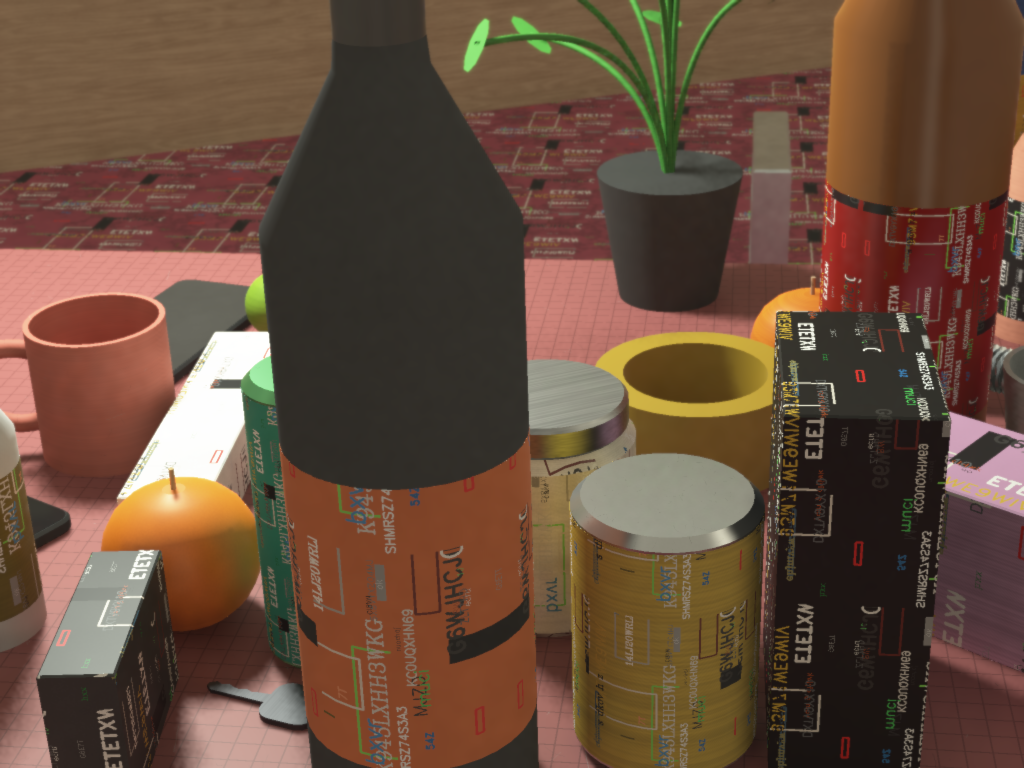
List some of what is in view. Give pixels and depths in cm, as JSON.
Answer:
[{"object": "key", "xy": [273, 704], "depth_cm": 70.1}]

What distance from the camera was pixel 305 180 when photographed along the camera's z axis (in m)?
0.529

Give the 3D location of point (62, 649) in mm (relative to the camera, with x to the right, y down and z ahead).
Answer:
(-170, 100, 632)

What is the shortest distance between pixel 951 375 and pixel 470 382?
361 mm

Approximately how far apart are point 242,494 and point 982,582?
37.6 centimetres

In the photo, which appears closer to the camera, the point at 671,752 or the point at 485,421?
the point at 485,421

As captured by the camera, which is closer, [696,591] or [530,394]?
[696,591]

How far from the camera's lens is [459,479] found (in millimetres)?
554

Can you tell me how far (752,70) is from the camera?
13.995ft

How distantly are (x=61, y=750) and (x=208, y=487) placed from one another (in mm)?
152

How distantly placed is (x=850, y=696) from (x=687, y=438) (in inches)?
8.87

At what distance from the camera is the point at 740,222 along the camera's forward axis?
10.804 feet

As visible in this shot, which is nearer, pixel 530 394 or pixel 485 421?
pixel 485 421

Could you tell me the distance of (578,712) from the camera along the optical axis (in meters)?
0.664

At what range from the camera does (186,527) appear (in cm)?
72.5

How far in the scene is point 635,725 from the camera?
2.096ft

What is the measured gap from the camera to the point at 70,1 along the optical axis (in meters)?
3.636

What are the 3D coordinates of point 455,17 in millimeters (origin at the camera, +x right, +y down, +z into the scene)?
(-133, -864, 3944)
